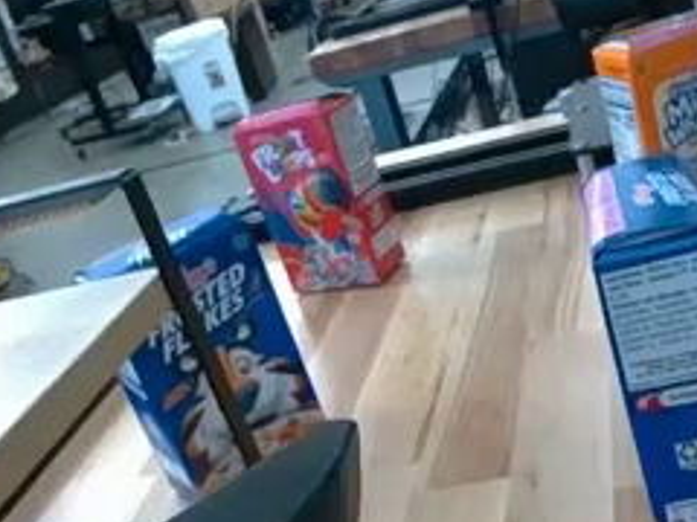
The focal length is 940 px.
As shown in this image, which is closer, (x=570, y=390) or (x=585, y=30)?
(x=570, y=390)

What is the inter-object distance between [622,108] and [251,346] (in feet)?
0.82

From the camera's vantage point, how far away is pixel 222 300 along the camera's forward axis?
0.42 metres

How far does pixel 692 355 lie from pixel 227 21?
4.66 m

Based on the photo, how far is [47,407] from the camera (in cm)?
24.7

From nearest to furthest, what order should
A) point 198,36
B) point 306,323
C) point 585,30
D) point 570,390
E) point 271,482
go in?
point 271,482
point 570,390
point 306,323
point 585,30
point 198,36

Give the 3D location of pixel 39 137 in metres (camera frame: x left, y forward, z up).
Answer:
(1.458, 4.795, 0.586)

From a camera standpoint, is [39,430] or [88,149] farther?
[88,149]

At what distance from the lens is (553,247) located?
1.977ft

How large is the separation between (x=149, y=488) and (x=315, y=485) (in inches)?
16.82

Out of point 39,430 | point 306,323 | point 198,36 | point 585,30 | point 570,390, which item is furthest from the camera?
point 198,36

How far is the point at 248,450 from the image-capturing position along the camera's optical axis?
335 millimetres

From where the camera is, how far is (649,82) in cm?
50.4

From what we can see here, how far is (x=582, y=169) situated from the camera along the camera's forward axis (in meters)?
0.70

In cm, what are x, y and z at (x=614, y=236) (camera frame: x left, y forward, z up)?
(-7.9, 27.3, 0.7)

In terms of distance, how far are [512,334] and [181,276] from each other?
9.66 inches

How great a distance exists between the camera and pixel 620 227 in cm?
27.7

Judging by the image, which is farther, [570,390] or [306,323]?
[306,323]

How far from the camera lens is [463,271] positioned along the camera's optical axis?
615 millimetres

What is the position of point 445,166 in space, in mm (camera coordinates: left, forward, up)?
(-85, 804, 80)

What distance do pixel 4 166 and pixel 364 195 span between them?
4.27m

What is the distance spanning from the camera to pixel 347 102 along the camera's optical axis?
61.7cm

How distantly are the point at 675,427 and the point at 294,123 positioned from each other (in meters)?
0.38
